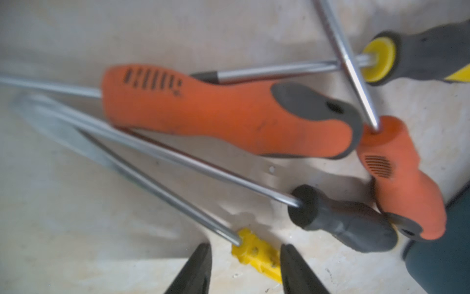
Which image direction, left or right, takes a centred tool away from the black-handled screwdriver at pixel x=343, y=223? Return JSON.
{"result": "left"}
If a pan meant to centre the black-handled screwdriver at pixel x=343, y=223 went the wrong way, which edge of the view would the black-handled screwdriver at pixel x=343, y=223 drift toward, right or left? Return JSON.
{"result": "right"}
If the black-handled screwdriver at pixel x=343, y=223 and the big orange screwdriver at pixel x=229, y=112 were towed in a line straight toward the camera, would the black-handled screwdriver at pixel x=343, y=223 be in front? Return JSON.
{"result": "no"}
